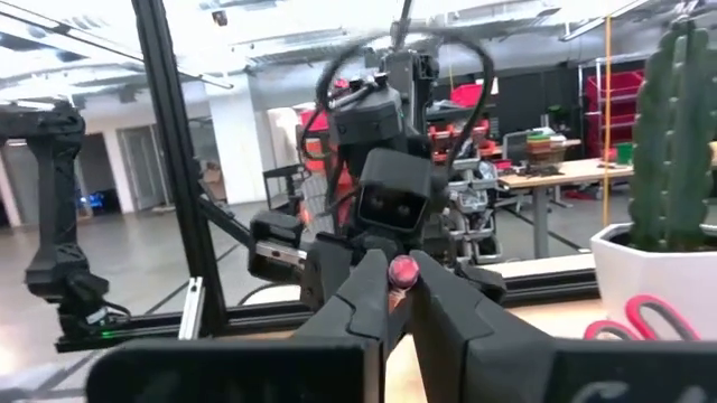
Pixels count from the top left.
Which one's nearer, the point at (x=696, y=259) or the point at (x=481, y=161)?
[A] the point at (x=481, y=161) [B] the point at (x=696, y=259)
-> B
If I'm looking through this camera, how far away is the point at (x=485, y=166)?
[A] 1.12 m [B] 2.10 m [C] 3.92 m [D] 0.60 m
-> B
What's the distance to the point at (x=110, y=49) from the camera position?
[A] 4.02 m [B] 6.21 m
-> A
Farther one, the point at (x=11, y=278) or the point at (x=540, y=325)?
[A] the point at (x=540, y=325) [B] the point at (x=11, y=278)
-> B
